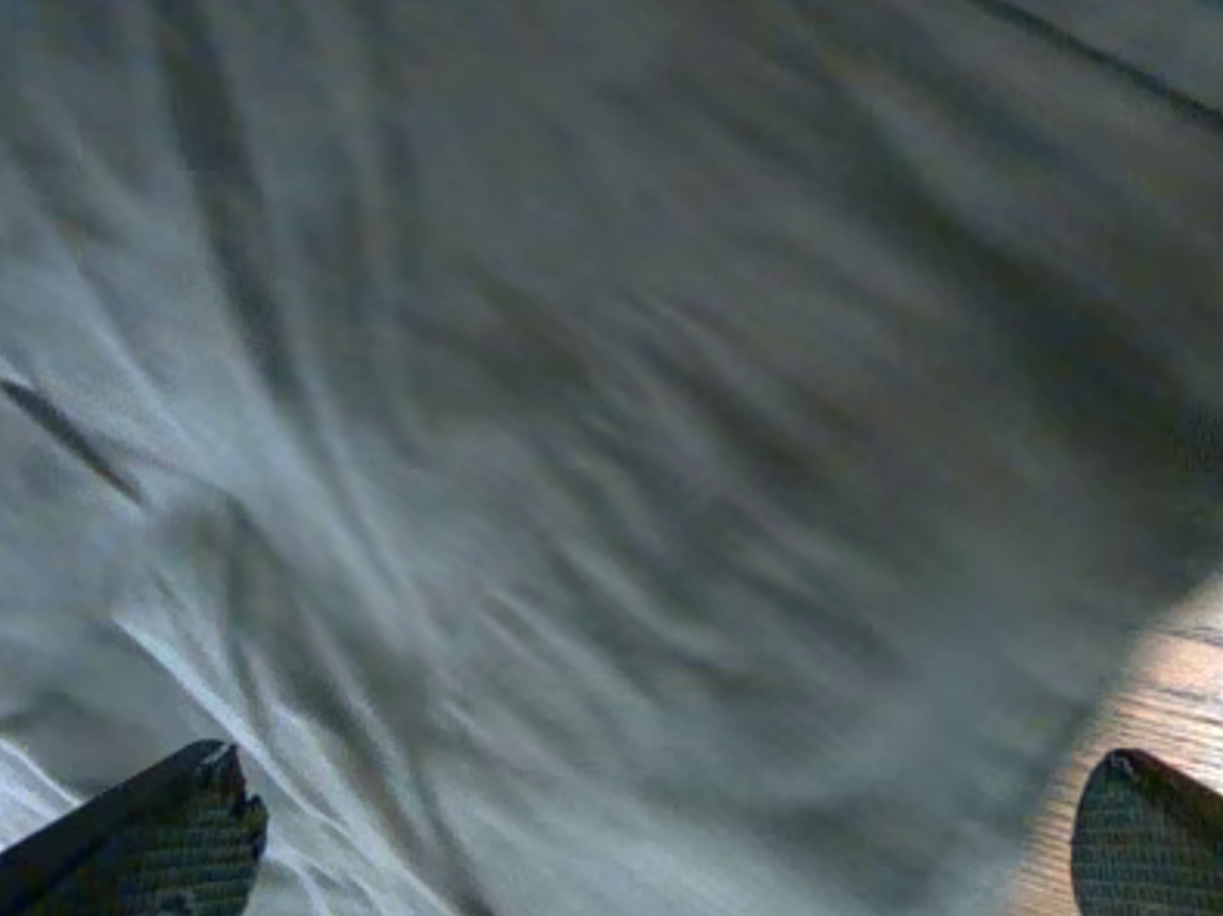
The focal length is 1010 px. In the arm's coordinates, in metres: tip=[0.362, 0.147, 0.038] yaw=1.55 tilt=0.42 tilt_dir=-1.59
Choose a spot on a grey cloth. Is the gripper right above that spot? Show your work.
Grey cloth: at (519, 340)
Where the gripper would land: (814, 549)
Gap right in the image ≈ -0.043 m
Gap up in the image ≈ 0.023 m
Image right, in the arm's axes = (cos(yaw), sin(yaw)) = (cos(1.55), sin(1.55)) = (0.021, 1.000)
Image up, in the arm's axes = (-sin(yaw), cos(yaw)) = (-1.000, 0.021)
Move = gap right · image right + gap up · image up = -0.043 · (0.021, 1.000) + 0.023 · (-1.000, 0.021) = (-0.024, -0.043) m
Goal = tip + move = (0.362, 0.147) + (-0.024, -0.043) = (0.338, 0.104) m
Distance to move = √((-0.024)² + (-0.043)²) = 0.049 m
Lined up (within 0.02 m)? 0.049 ≥ 0.02, so no
